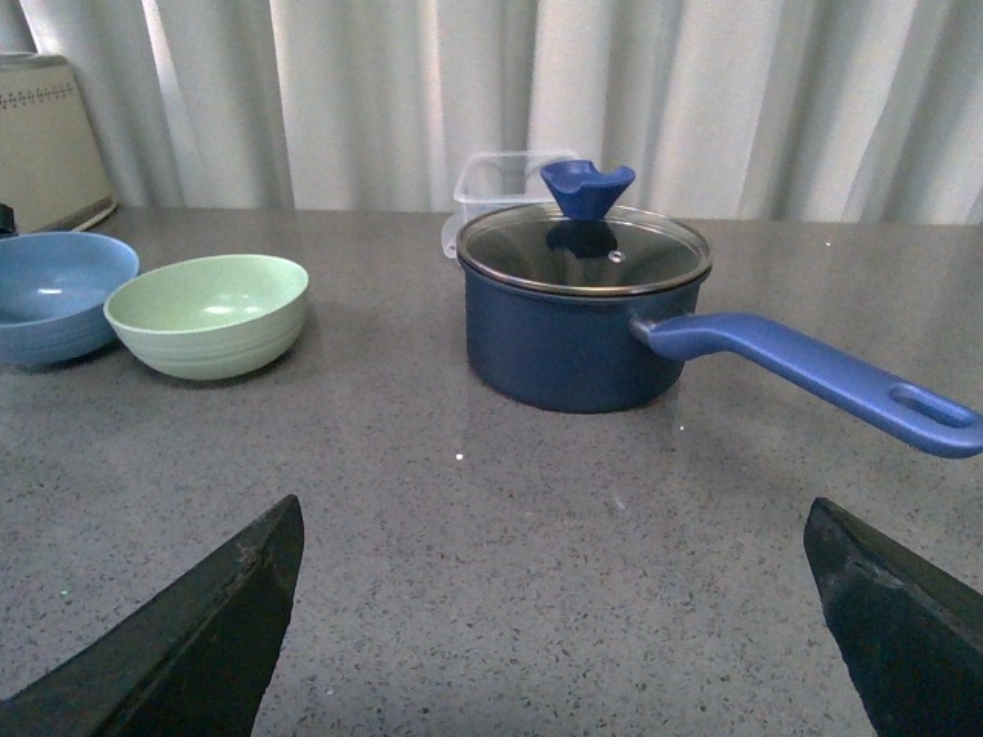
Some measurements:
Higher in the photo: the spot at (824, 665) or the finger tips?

The finger tips

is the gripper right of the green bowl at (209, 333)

Yes

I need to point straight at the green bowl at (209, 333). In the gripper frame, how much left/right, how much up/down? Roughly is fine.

Left 18 cm, down 9 cm

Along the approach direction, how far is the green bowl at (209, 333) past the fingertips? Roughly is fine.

26 cm

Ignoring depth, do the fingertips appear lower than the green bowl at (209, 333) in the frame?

Yes

